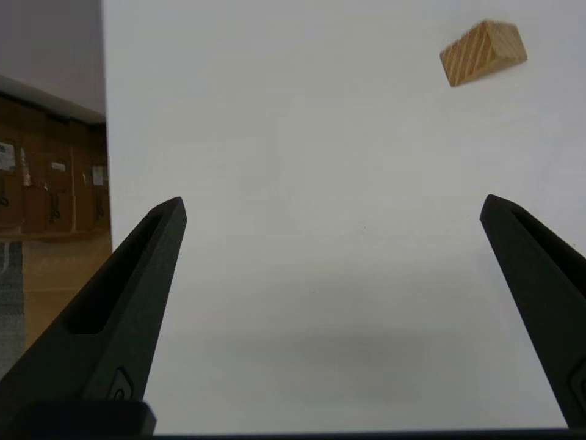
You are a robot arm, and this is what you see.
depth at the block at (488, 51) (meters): 0.232
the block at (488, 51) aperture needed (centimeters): 2.9
